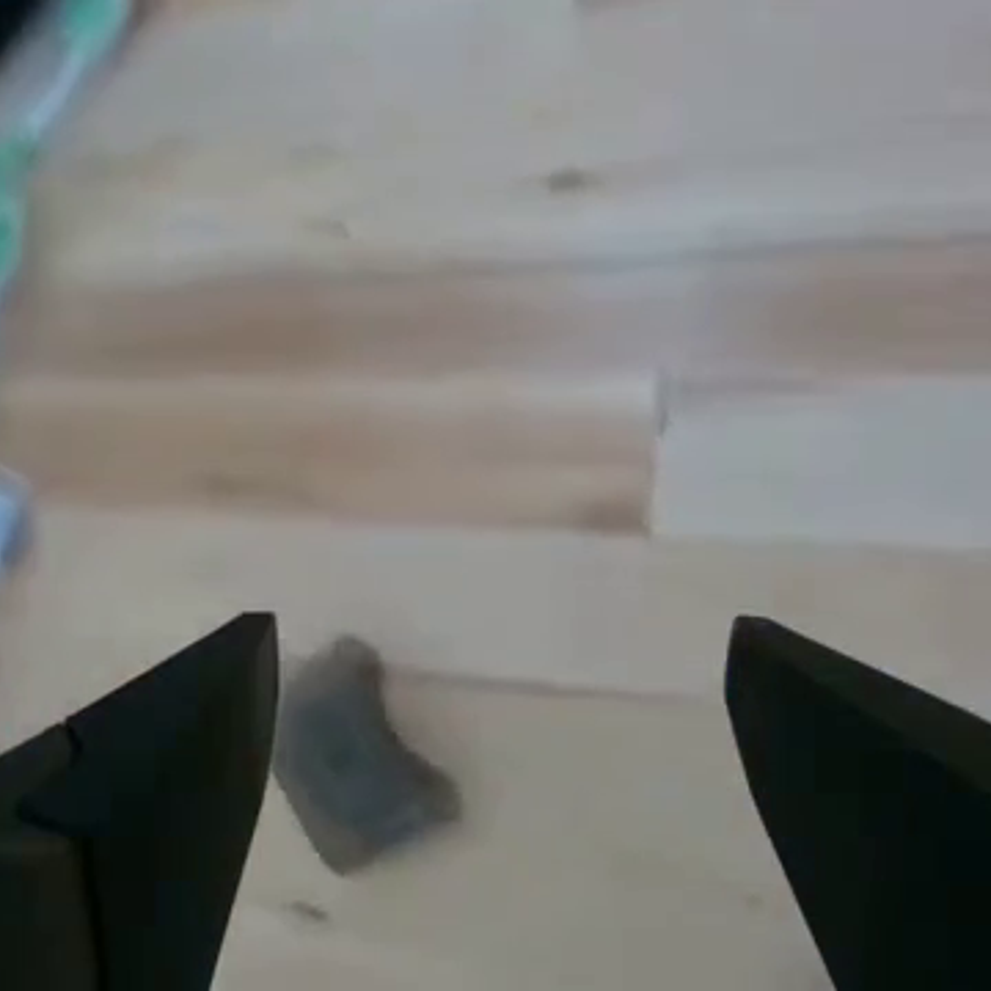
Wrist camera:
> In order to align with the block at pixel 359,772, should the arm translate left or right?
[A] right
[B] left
B
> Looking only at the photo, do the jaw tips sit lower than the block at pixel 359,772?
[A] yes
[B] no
B
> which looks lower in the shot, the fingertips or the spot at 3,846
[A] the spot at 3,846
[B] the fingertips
A
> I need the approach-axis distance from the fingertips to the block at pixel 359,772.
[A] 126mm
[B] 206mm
A
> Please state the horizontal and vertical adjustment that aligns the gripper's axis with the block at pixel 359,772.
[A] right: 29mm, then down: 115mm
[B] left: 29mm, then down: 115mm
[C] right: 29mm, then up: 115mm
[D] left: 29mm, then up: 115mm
B
